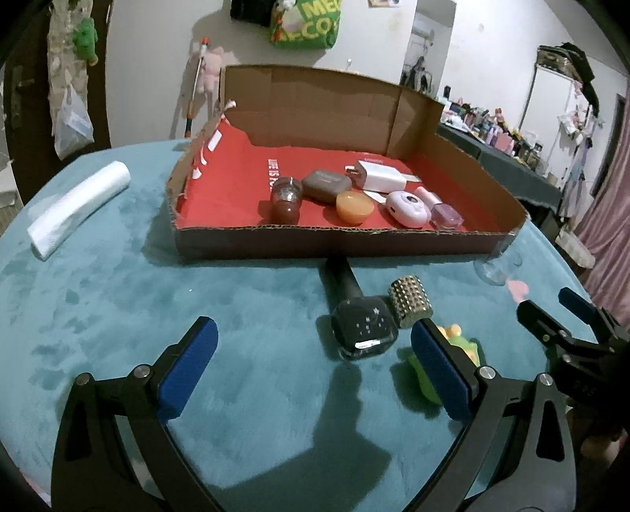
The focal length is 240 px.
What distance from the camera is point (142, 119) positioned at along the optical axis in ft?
3.264

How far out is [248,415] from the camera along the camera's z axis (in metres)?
0.102

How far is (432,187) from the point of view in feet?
1.141

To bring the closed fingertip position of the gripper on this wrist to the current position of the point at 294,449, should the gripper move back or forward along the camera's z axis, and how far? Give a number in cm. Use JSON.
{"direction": "back", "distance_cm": 3.9}

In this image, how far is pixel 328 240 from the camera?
17.1cm

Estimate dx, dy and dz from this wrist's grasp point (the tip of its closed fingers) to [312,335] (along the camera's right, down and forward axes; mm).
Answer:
(0, 18, 15)

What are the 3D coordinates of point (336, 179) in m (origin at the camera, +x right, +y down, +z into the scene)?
(0.026, -0.079, 0.257)

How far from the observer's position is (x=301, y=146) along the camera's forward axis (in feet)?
1.237

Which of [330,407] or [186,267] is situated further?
[186,267]

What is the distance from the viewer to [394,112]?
1.159 feet

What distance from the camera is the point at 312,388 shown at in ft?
0.394

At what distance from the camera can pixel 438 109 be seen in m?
0.331

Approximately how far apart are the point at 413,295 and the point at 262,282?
105 millimetres

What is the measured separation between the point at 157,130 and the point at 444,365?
1.565 metres

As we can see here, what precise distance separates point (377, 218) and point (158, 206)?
23.3cm

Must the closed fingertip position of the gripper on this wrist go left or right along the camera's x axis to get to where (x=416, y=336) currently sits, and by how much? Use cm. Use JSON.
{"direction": "right", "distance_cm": 4.8}

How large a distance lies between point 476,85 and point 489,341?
1.881 meters

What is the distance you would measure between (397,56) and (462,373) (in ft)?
5.135

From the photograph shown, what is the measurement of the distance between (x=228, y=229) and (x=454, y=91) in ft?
5.863

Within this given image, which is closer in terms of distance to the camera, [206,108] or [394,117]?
[394,117]

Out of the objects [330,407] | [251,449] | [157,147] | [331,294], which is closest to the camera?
[251,449]

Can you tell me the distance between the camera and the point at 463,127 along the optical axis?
3.517ft

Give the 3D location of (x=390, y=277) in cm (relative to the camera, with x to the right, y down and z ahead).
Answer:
(6.4, 2.2, 19.3)

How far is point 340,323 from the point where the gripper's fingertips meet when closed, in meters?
0.019

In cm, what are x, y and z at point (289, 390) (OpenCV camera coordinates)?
(-1.3, 7.6, 11.7)

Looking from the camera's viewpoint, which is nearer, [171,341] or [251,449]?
[251,449]

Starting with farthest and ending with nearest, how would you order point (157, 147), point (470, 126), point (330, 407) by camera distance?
point (470, 126) → point (157, 147) → point (330, 407)
